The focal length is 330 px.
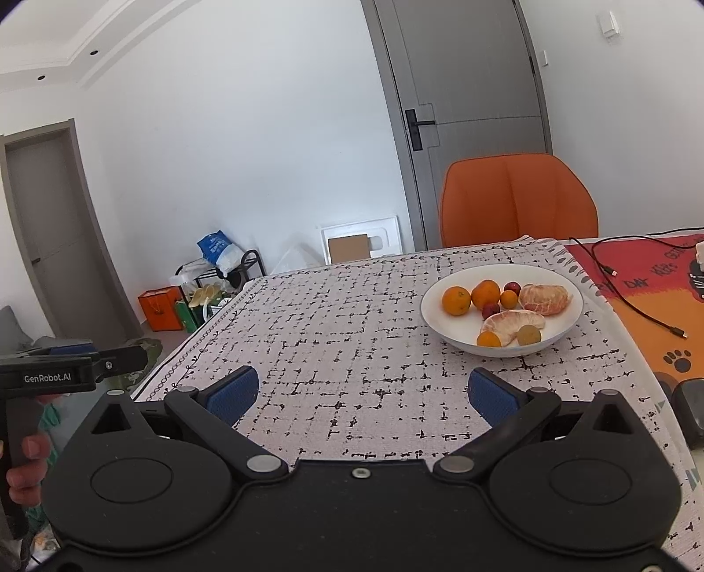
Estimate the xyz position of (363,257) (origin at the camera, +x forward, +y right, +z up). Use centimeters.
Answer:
(192.8, 1.0, 19.3)

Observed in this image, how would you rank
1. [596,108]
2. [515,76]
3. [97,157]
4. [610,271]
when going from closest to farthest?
1. [610,271]
2. [596,108]
3. [515,76]
4. [97,157]

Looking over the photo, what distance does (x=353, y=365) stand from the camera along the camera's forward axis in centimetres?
38.5

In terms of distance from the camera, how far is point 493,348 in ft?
0.978

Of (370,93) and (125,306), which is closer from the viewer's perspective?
(370,93)

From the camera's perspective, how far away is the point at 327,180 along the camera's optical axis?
72.43 inches

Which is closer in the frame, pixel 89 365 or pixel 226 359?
pixel 89 365

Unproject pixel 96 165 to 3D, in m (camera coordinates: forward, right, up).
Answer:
(1.929, -2.225, 1.047)

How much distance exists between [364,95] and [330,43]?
1.274 ft

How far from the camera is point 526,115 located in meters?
1.456

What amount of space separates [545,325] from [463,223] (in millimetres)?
520

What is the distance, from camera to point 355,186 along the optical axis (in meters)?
1.826

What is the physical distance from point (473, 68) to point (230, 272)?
6.207 ft

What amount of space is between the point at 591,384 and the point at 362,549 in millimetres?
323

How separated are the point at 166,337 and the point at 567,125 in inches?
119.41

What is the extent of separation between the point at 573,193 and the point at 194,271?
85.87 inches

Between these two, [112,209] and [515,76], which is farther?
[112,209]

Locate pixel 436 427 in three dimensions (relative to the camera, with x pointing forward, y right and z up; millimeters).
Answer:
(274, 68, -124)

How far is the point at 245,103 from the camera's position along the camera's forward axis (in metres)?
1.692

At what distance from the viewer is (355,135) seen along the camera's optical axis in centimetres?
169.6

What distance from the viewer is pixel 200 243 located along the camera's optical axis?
75.14 inches

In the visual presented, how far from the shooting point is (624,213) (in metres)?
0.924

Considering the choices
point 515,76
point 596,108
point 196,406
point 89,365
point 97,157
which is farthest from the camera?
point 97,157
